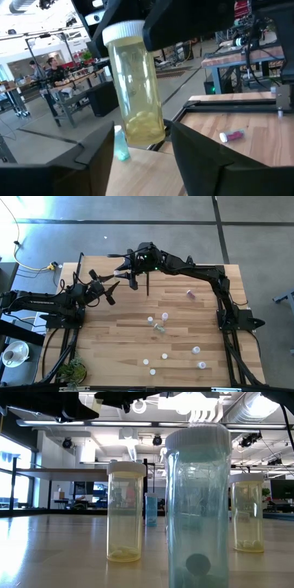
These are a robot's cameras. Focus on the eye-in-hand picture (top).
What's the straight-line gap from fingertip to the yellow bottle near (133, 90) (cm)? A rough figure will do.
3 centimetres.
